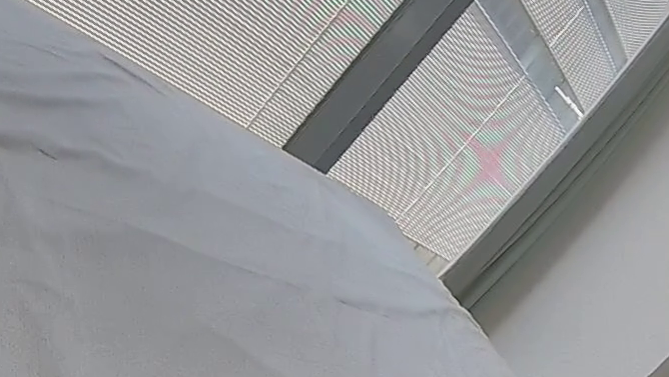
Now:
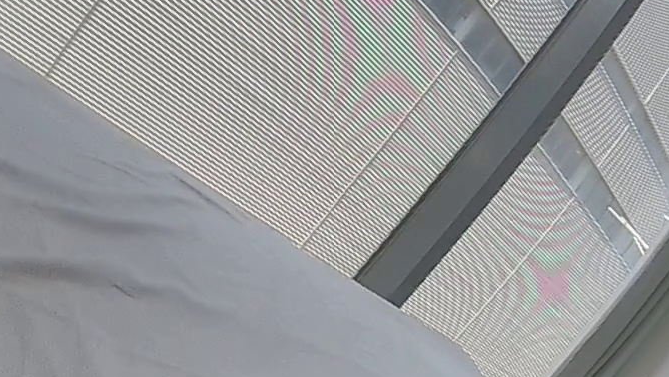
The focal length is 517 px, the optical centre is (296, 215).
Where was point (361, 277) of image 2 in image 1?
[290, 142]
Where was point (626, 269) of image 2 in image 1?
[560, 141]
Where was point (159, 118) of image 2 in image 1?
[86, 0]
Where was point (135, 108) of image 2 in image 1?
out of view
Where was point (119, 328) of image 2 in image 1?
[42, 182]
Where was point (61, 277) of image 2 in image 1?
out of view
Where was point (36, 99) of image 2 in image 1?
out of view
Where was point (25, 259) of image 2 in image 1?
out of view
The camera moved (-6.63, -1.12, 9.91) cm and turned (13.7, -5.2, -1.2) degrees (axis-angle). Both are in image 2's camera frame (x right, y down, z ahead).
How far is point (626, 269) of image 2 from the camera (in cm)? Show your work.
Match in image 1: (560, 141)
Lens distortion: too large to triangulate
Estimated depth ≈ 184.2 cm
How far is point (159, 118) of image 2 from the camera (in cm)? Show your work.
Match in image 1: (86, 0)
Lens distortion: too large to triangulate
Estimated depth ≈ 111.7 cm
